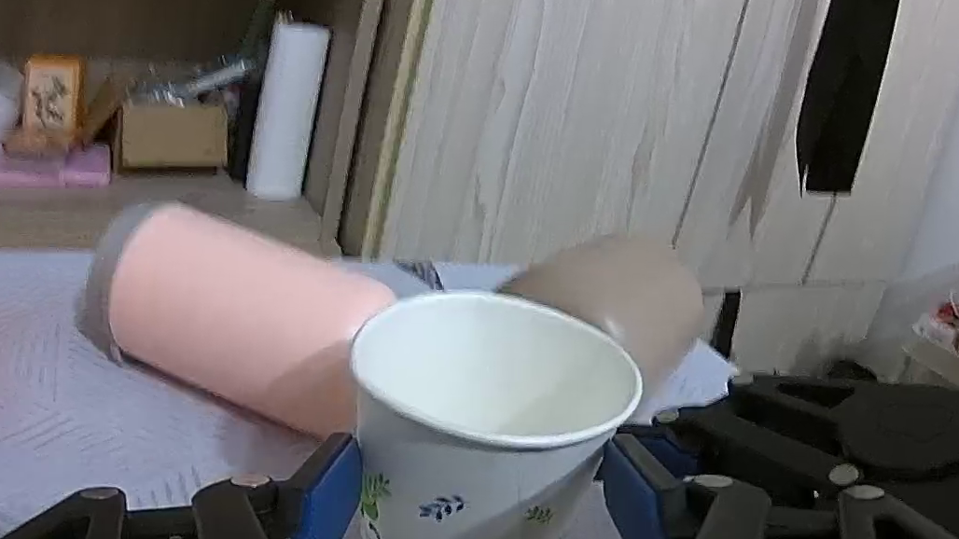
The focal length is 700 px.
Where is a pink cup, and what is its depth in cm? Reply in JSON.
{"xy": [188, 294], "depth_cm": 22.0}
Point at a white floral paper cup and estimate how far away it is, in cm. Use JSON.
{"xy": [490, 403], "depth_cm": 18.4}
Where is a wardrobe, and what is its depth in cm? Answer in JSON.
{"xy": [604, 62], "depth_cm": 64.7}
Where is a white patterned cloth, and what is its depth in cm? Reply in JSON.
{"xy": [38, 403], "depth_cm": 20.8}
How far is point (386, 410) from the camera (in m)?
0.138
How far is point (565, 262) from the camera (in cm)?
26.6
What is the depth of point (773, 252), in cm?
93.4
